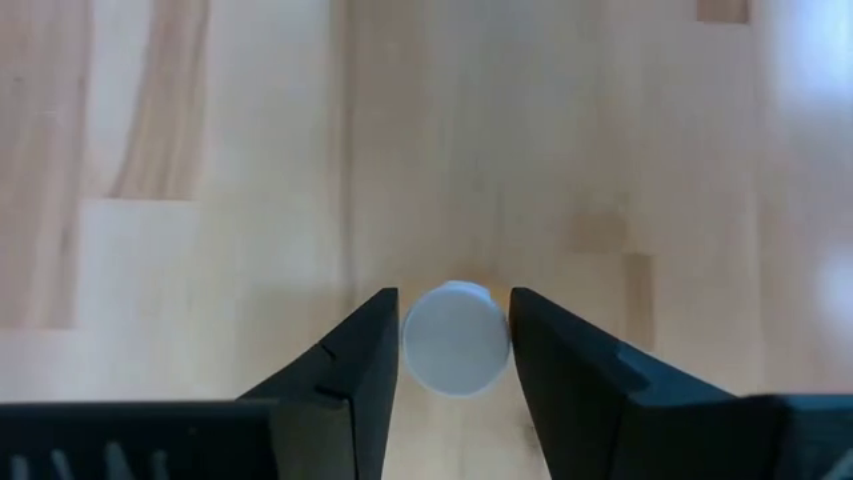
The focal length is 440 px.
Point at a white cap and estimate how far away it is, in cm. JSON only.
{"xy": [456, 339], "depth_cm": 10.0}
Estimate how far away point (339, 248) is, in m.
0.160
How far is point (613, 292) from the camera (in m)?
0.165
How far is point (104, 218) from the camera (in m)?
0.156
